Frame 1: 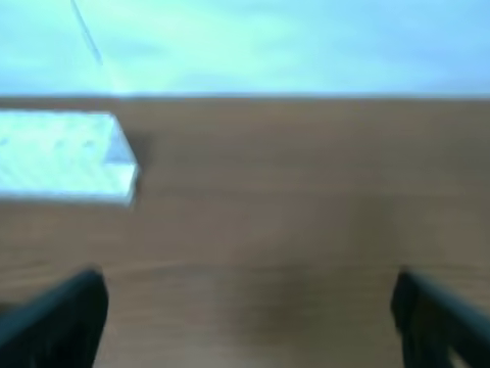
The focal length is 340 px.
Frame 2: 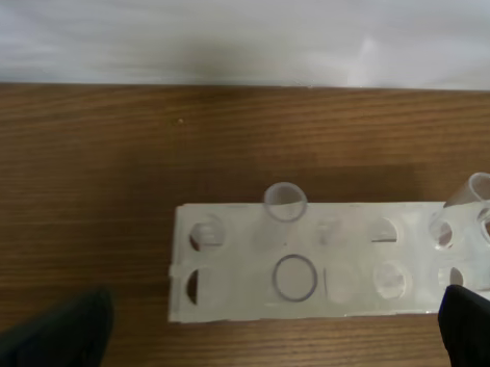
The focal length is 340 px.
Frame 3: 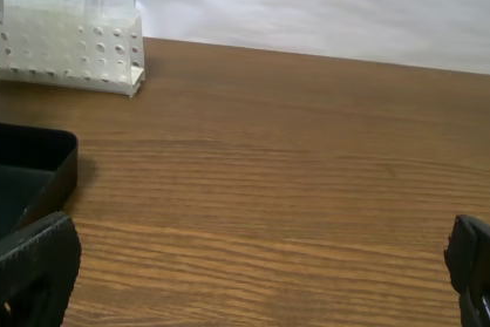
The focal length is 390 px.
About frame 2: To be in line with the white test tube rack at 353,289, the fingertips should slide 3.4 cm right.
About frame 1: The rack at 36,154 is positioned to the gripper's left.
